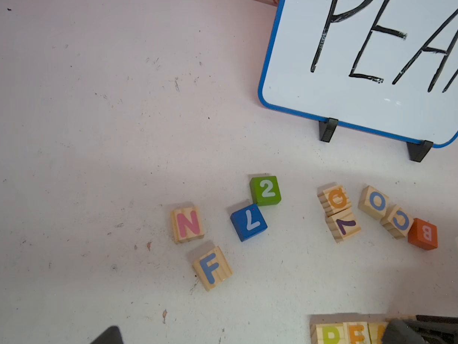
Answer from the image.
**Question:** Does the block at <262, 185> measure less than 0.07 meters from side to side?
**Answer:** Yes

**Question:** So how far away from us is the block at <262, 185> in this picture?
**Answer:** From the viewpoint of this photo, the block at <262, 185> is 29 centimeters away.

